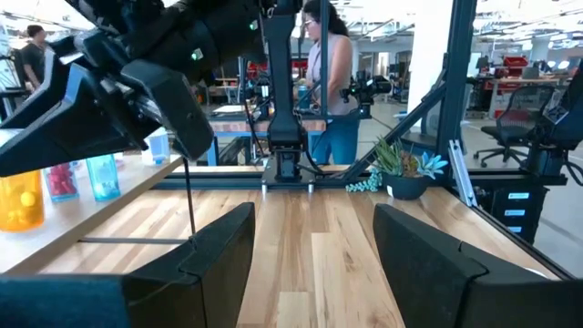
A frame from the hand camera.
Please say distance from gripper finger tip until the yellowish bottle. Answer in a sentence.
=> The gap is 8.8 in.
